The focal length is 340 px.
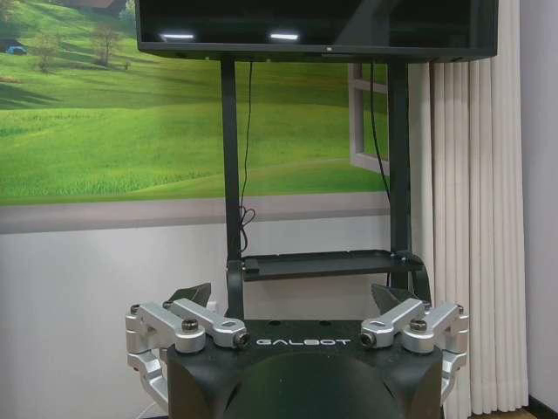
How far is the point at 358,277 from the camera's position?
3.900 feet

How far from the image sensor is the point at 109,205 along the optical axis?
1045 millimetres

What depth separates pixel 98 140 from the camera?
1028 millimetres

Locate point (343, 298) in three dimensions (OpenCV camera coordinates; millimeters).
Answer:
(235, 300, 1191)

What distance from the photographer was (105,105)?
1.025 meters

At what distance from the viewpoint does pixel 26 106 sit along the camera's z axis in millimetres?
990

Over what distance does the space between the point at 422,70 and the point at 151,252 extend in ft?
3.351

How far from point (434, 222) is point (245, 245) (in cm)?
60.0

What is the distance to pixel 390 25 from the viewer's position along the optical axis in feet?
2.925

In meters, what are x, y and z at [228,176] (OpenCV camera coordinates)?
(-0.135, -0.105, 0.978)

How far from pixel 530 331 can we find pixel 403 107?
869 mm

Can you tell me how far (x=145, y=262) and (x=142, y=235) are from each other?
3.41 inches

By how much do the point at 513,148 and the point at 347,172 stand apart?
530mm

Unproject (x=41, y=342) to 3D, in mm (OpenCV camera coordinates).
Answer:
(-724, 399, 1041)

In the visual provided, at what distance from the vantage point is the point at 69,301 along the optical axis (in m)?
1.046

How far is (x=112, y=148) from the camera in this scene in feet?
3.398

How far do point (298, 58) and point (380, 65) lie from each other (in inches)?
15.10

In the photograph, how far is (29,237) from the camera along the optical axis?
1.015m
